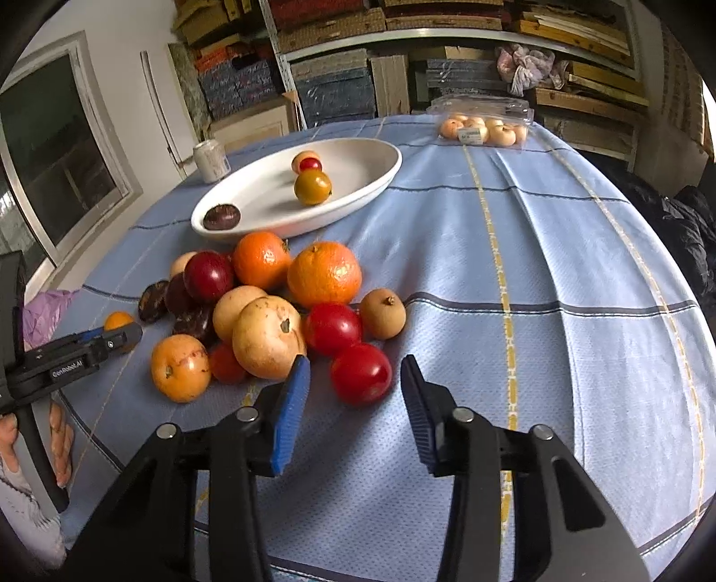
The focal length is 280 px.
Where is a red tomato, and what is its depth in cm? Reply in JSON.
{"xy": [360, 373], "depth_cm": 12.3}
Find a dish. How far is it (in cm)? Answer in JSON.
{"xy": [358, 193], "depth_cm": 21.4}
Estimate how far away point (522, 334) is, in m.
0.140
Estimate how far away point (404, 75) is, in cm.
98.4
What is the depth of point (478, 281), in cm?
17.5
